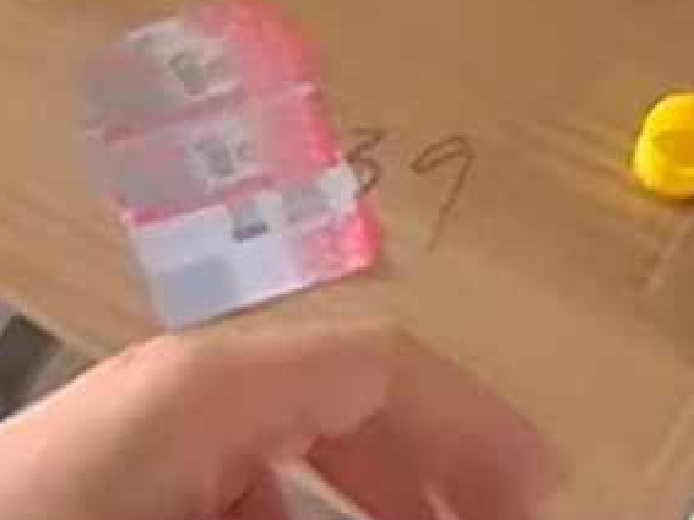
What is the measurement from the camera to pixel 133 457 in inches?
13.77

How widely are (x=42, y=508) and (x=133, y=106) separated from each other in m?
0.372

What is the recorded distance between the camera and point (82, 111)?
0.703 meters

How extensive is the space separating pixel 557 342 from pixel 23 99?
8.85 inches

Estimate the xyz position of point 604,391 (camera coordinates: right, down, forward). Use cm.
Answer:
(9.1, 4.6, 66.1)

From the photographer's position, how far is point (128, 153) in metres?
0.694

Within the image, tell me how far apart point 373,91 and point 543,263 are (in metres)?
0.093

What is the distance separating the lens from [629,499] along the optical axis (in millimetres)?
645

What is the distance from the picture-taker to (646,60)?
2.314ft

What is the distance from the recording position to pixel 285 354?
14.26 inches

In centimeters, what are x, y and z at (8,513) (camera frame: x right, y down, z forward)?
(-6.4, 4.8, 34.6)

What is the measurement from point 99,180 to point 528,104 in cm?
16.6

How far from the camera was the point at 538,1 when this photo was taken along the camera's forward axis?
0.713 m

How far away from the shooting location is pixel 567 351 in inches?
26.25

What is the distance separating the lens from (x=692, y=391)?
0.660 metres

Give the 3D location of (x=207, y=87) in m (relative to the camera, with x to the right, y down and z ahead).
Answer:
(-0.054, -0.066, 0.704)

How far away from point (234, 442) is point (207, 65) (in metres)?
0.364

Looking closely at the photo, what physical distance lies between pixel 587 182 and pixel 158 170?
161mm
